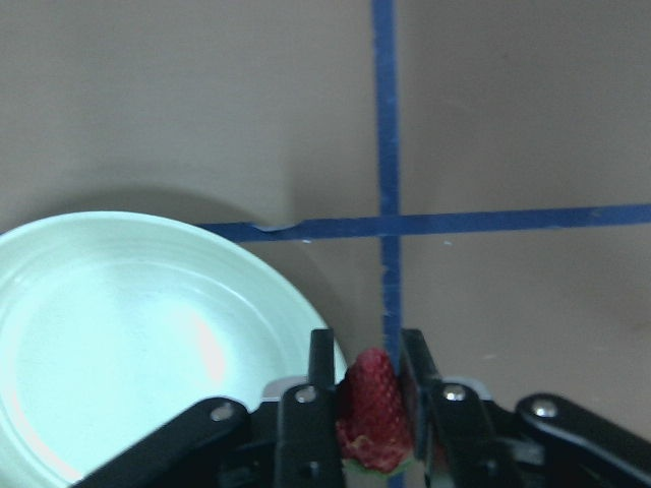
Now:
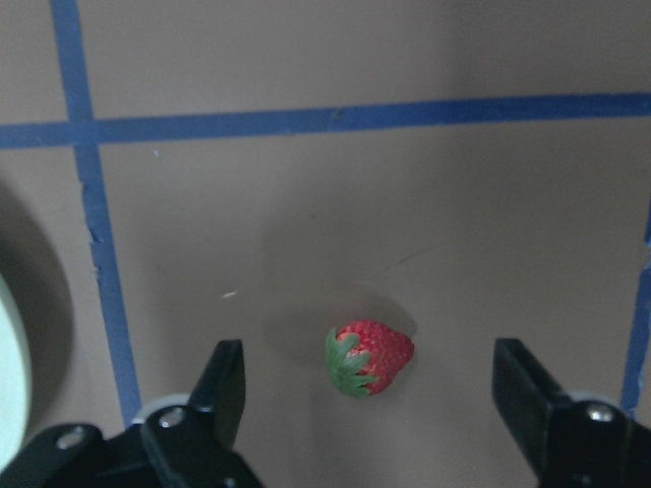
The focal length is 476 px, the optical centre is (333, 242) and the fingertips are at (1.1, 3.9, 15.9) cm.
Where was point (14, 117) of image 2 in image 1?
[337, 213]
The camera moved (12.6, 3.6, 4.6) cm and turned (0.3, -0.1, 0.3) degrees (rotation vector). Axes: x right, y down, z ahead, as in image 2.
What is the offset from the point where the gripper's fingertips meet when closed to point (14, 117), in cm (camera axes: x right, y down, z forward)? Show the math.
Same point in image 1: (337, 213)
Lens distortion: small
Corrected for the turn = (337, 213) rotated by (-0.3, 0.1, -0.3) degrees = (338, 215)
Disparity in x = 338 − 14 = 324 px
Pixels from centre = 338 − 333 = 5 px
Depth = (focal length × move right − pixels from centre × move ahead) / disparity = (476 × 12.6 − 5 × 4.6) / 324 = (5997.6 − 23) / 324 = 5974.6 / 324 = 18.4 cm
Right of the camera = (x − centre x) × depth / focal length = (14 − 333) × 18.4 / 476 = -12.3 cm
Down from the camera = (y − centre y) × depth / focal length = (117 − 242) × 18.4 / 476 = -4.8 cm
From the fingertips = (right, down, depth) − fingertips = (-12.3, -4.8, 18.4) − (1.1, 3.9, 15.9) = (-13.4, -8.7, 2.5) cm
Would closing now pinch that exact spot? no
